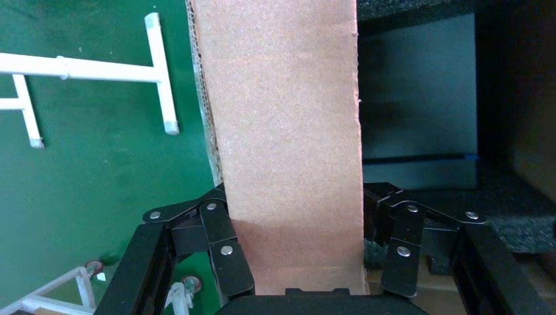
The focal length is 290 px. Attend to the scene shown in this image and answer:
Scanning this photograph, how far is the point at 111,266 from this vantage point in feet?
5.65

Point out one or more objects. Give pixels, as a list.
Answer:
- small box [289,118]

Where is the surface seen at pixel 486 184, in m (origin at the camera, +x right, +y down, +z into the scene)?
(0.262, 0.030, 0.355)

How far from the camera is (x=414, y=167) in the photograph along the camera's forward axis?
0.38 m

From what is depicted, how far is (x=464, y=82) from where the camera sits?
0.36 m

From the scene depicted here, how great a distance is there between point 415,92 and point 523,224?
0.631 feet

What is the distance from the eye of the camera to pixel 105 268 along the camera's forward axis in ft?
5.69

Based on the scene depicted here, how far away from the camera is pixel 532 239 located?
0.28 metres

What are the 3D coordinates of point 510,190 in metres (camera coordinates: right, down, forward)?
(0.272, 0.035, 0.331)

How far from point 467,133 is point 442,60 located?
0.10 meters

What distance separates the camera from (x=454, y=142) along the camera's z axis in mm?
379

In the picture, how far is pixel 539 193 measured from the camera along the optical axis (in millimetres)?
311

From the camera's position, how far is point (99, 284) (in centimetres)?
167.4

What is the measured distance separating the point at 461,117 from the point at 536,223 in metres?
0.15
